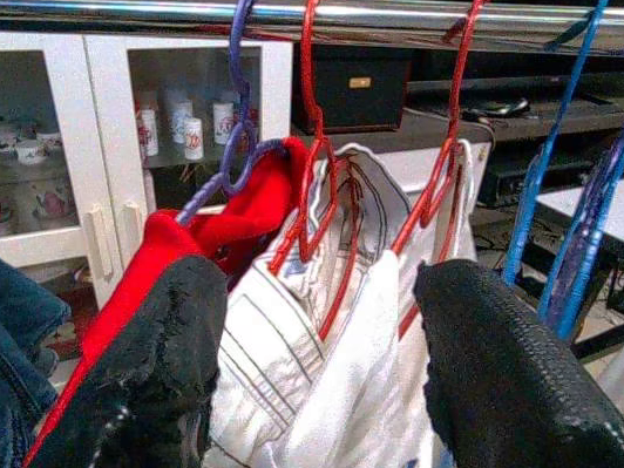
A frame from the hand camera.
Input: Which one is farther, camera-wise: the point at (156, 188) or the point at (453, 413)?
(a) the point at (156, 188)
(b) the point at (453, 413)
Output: (a) the point at (156, 188)
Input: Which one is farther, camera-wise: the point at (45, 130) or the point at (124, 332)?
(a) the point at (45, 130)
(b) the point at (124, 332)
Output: (a) the point at (45, 130)
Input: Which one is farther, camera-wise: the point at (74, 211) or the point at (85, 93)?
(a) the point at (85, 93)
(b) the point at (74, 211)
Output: (b) the point at (74, 211)
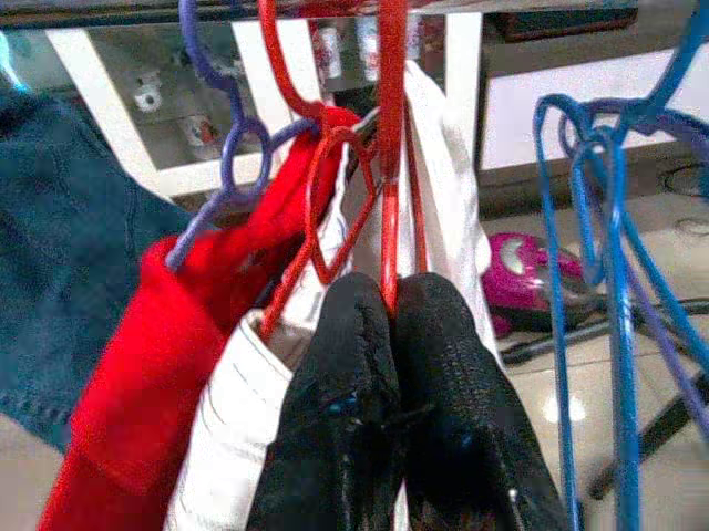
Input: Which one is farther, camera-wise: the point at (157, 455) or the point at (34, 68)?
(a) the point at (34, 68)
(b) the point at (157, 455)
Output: (a) the point at (34, 68)
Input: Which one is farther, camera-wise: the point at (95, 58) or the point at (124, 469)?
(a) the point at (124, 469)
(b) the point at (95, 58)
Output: (b) the point at (95, 58)
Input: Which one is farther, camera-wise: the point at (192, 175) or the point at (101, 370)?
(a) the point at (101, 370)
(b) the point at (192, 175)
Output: (b) the point at (192, 175)
